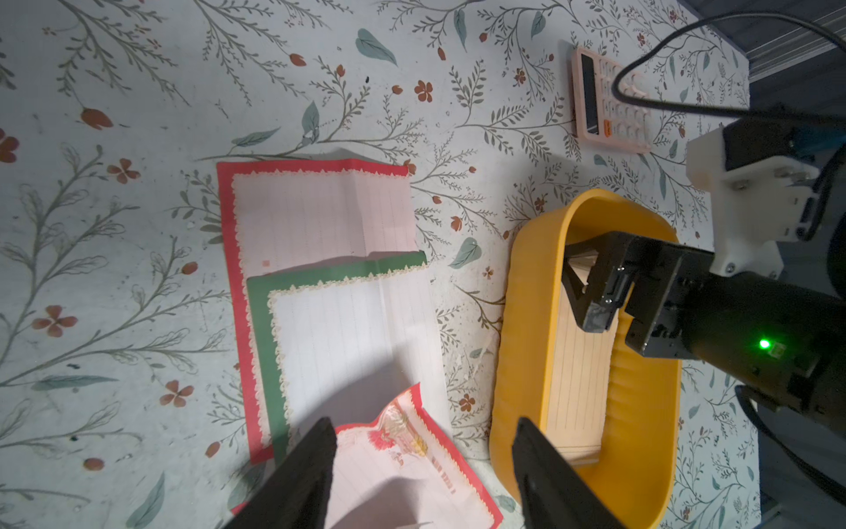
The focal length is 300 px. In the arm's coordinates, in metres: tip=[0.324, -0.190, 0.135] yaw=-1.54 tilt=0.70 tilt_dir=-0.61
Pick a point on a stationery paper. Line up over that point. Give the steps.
Stationery paper: at (348, 337)
Where the gripper would land: (345, 359)
Error right in the image ~ 0.001 m
Error up in the image ~ 0.014 m
Image right, in the arm's axes = (cos(yaw), sin(yaw)) = (cos(-1.54), sin(-1.54)) = (0.031, -1.000)
Image up, in the arm's axes = (-sin(yaw), cos(yaw)) = (1.000, 0.031)
Move = error right * image right + error up * image up = 0.001 * (0.031, -1.000) + 0.014 * (1.000, 0.031) = (0.014, -0.001) m
New position = tip + move = (0.324, -0.190) + (0.014, -0.001) = (0.338, -0.191) m
Distance to move = sqrt(0.014**2 + (-0.001)**2) = 0.014 m
Lined up before the move (within 0.02 m)? 0.014 < 0.02, so yes
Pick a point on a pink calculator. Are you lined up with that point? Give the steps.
Pink calculator: at (609, 122)
Where the gripper would land: (345, 359)
Error right in the image ~ 0.260 m
Error up in the image ~ 0.202 m
Image right, in the arm's axes = (cos(yaw), sin(yaw)) = (cos(-1.54), sin(-1.54)) = (0.031, -1.000)
Image up, in the arm's axes = (-sin(yaw), cos(yaw)) = (1.000, 0.031)
Move = error right * image right + error up * image up = 0.260 * (0.031, -1.000) + 0.202 * (1.000, 0.031) = (0.210, -0.254) m
New position = tip + move = (0.324, -0.190) + (0.210, -0.254) = (0.534, -0.444) m
Distance to move = sqrt(0.210**2 + (-0.254)**2) = 0.330 m
Lined up (within 0.02 m)? 0.330 >= 0.02, so no
